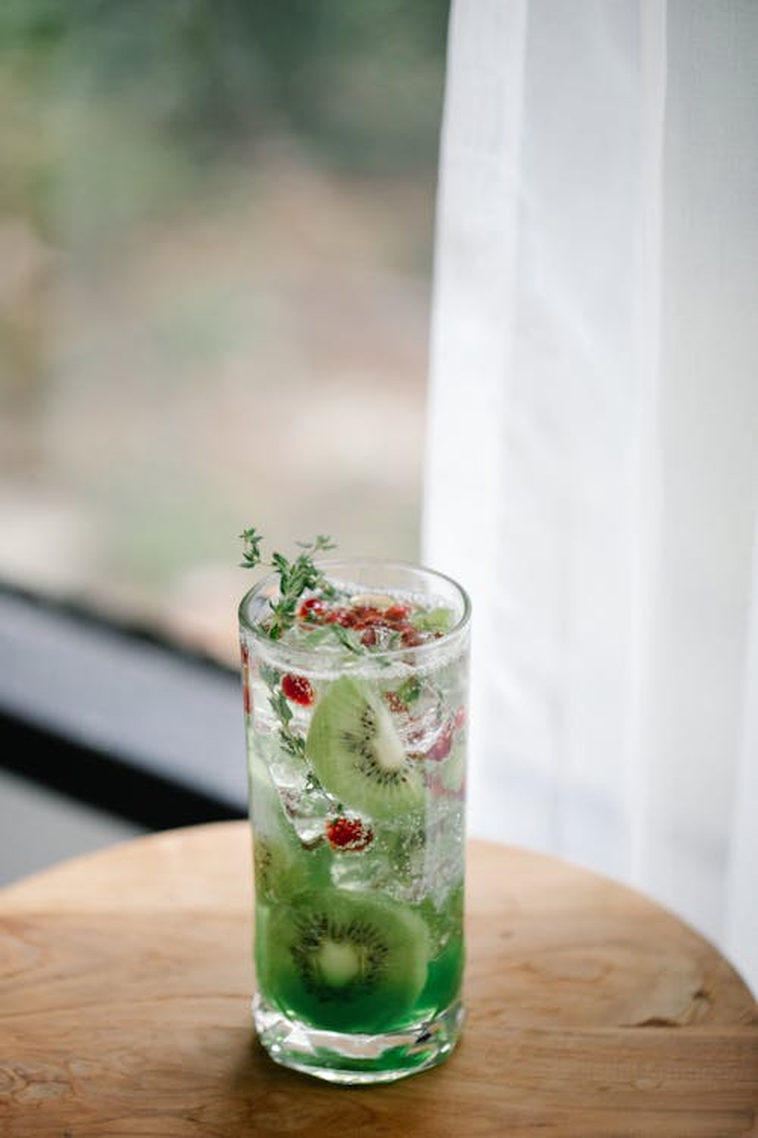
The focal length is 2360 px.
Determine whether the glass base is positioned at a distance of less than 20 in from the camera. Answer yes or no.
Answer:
No.
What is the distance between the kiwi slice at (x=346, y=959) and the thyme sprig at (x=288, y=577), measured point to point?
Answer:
4.6 in.
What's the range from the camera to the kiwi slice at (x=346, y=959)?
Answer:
28.2 in.
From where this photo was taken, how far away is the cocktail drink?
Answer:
27.6 in.
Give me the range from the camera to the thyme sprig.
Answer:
28.2 in.
